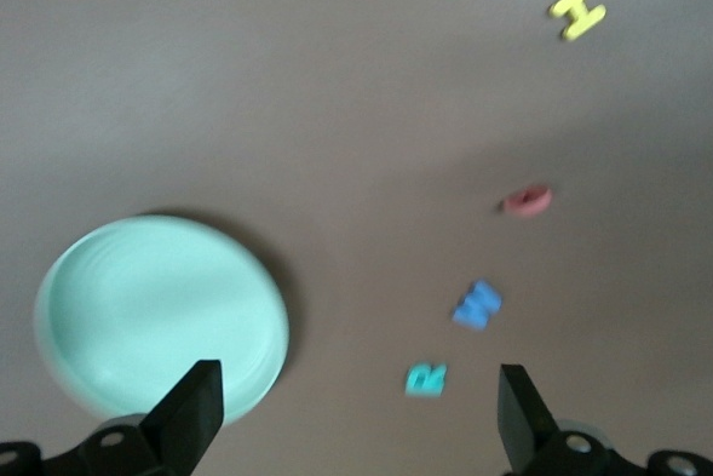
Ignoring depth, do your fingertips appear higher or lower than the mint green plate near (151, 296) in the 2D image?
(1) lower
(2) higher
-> (1) lower
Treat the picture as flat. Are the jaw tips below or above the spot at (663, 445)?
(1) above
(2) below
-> (1) above
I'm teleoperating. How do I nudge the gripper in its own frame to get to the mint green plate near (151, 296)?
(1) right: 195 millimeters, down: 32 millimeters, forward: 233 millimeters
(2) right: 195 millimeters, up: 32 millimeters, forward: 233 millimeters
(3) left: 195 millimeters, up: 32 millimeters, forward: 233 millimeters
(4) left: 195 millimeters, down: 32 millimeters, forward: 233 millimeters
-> (4) left: 195 millimeters, down: 32 millimeters, forward: 233 millimeters
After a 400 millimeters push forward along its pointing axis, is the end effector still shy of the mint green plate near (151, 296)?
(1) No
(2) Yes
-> (1) No
